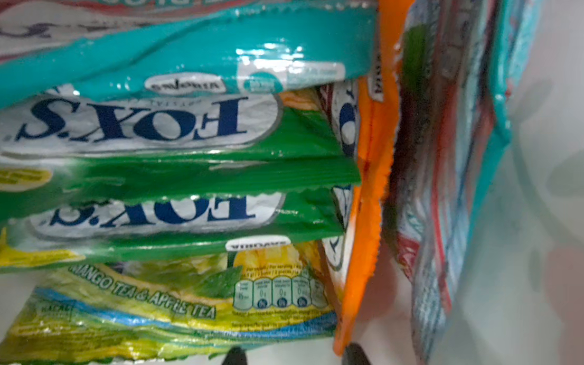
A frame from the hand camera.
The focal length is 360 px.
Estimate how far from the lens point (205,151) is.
10.7 cm

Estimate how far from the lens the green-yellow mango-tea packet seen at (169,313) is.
14.9 cm

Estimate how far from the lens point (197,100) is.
10.4 cm

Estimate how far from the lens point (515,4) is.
6.7 cm

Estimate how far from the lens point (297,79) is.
9.7 cm

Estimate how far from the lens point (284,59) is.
9.4 cm

